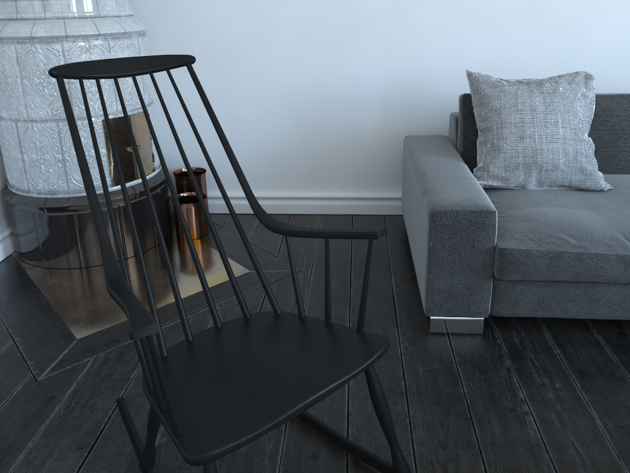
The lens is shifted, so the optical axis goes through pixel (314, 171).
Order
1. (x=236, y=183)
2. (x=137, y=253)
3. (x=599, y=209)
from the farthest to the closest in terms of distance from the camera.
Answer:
(x=236, y=183), (x=599, y=209), (x=137, y=253)

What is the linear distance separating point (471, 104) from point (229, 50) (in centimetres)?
125

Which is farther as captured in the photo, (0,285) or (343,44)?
(343,44)

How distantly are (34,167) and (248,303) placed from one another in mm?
1116

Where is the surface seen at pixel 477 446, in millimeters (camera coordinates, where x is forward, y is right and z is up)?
(1437, 432, -729)

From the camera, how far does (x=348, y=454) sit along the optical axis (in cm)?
142

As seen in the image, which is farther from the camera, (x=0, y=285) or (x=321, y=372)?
(x=0, y=285)

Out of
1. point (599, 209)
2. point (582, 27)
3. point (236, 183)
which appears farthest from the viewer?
point (236, 183)

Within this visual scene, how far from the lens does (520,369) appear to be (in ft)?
5.68

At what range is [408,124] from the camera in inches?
112

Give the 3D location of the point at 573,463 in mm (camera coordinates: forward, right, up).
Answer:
(1380, 657, -742)

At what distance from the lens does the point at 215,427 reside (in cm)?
101

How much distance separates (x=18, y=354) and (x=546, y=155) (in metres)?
2.06

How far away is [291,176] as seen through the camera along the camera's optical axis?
9.81 ft

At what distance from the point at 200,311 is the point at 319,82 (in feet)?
4.35

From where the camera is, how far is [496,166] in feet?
7.14

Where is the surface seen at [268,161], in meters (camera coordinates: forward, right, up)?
(2.97, -0.26, 0.06)

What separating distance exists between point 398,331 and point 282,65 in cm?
150

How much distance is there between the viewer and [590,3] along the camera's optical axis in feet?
8.58

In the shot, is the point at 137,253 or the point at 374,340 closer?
the point at 374,340

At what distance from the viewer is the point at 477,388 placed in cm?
165

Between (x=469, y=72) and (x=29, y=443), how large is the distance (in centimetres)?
202

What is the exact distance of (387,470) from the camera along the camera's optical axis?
1329mm
